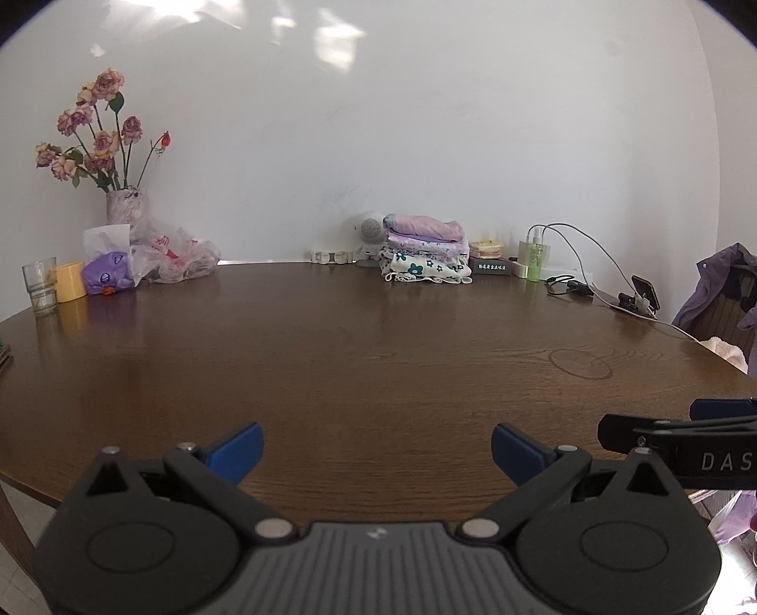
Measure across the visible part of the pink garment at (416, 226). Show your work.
Physical span: about 15.8 cm
Endpoints: (383, 222), (464, 233)
Span in the image = sqrt((464 - 383)^2 + (233 - 222)^2) = 82 px
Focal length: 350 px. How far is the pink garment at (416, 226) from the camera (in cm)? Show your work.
Distance = focal length * physical span / span in the image = 350 * 15.8 / 82 = 67.4 cm
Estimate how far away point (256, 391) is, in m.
0.274
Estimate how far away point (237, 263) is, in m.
0.839
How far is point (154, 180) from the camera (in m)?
0.756
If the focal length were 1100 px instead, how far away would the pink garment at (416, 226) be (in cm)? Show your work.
Distance = focal length * physical span / span in the image = 1100 * 15.8 / 82 = 212.0 cm
